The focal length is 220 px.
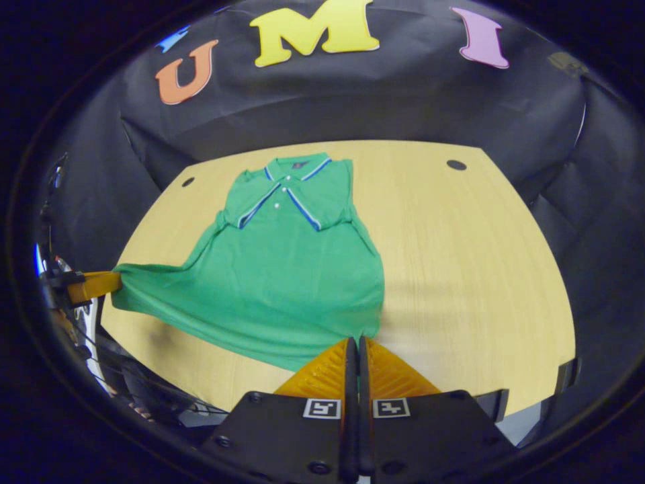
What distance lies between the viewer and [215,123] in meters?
0.57

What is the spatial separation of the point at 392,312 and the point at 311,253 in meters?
0.16

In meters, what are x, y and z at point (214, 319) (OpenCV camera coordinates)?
(-0.174, 0.133, 0.288)

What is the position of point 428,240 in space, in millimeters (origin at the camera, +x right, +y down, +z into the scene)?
(172, -3, 323)

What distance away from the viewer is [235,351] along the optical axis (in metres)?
0.26

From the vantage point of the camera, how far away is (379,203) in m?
0.40

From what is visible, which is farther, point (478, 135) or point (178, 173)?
point (178, 173)

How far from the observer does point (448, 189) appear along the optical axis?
397mm

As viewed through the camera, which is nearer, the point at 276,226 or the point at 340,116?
the point at 276,226

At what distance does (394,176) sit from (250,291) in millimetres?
396

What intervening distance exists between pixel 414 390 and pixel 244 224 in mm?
417

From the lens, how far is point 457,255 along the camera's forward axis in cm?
29.4

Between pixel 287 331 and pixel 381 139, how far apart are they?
62.5cm

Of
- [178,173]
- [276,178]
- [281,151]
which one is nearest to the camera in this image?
[276,178]

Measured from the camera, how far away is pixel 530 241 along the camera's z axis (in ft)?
0.89

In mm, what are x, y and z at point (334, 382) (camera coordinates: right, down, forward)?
(3, 77, 85)

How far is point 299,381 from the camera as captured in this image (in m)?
0.09

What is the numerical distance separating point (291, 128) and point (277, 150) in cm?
9.3

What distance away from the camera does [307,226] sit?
387 millimetres

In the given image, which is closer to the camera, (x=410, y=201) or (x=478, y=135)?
(x=410, y=201)

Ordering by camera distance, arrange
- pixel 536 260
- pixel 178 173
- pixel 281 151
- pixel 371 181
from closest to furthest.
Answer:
pixel 536 260, pixel 371 181, pixel 281 151, pixel 178 173

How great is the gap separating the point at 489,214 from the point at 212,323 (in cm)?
54.6

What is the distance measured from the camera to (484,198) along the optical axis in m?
0.36
